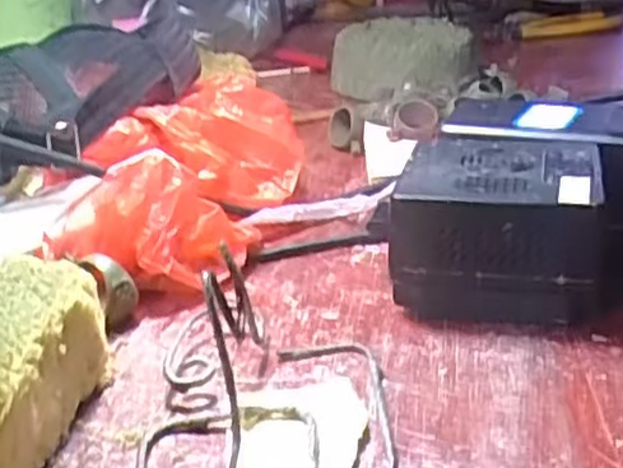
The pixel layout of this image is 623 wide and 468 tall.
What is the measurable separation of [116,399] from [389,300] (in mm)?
115

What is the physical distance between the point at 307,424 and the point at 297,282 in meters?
0.103

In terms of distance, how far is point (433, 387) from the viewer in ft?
0.920

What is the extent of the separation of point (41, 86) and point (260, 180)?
116mm

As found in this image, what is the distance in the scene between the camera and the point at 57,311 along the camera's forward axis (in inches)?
10.08

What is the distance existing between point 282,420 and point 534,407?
8.1 centimetres

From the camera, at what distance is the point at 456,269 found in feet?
1.024

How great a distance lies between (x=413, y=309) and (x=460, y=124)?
0.103m

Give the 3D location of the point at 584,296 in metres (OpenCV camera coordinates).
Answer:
(0.099, 0.023, 0.303)

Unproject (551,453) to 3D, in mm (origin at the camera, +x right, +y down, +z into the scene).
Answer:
(70, 64, 245)

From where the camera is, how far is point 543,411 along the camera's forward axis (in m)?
0.264

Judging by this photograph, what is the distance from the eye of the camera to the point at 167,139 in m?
0.397

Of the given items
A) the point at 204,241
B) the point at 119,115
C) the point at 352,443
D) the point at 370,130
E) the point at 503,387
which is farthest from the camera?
the point at 370,130

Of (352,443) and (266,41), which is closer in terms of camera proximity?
(352,443)

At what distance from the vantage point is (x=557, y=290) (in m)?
0.304

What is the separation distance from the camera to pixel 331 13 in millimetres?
908

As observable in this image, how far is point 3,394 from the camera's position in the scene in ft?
0.712

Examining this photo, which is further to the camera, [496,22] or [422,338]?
[496,22]

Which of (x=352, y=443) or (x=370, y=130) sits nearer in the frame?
(x=352, y=443)

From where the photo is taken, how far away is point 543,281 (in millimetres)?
305

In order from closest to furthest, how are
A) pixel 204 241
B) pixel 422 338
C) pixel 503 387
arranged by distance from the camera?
pixel 503 387, pixel 422 338, pixel 204 241

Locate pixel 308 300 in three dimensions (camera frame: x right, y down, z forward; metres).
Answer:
(-0.001, 0.027, 0.339)

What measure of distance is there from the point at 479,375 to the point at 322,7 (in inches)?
27.27
